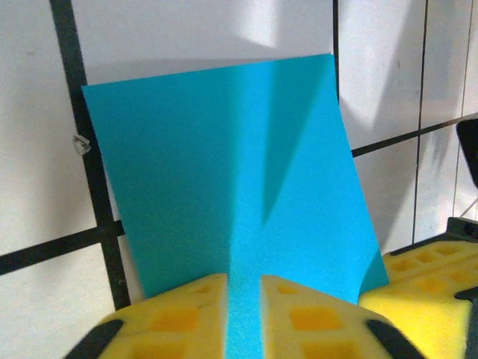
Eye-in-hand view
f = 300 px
Along the gripper's pointing direction, the blue paper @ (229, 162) lies ahead of the fingertips by 0.6 inches.
To bring the jaws onto the blue paper vertically in the wrist view, the gripper should travel 1.5 inches up.
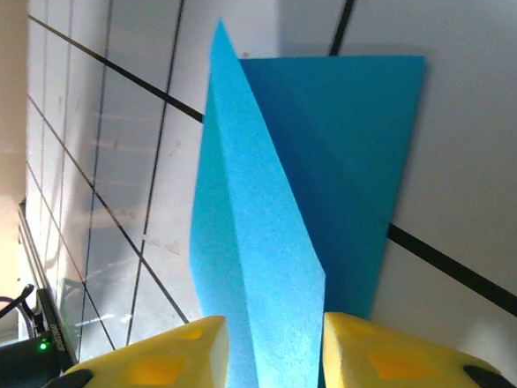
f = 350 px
Along the gripper's pointing direction, the cyan-blue paper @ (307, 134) lies ahead of the fingertips by 1.5 inches.
To bring the jaws onto the cyan-blue paper vertically in the wrist view, the gripper should travel 1.7 inches up.
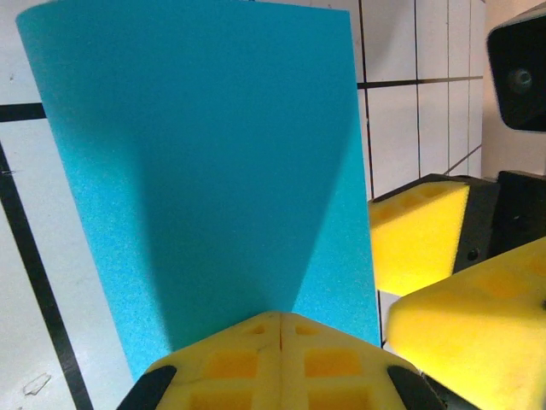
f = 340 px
Along the gripper's pointing direction, the blue paper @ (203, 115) lies ahead of the fingertips by 0.4 inches.
To bring the jaws onto the blue paper vertically in the wrist view, the gripper should travel 2.2 inches up.
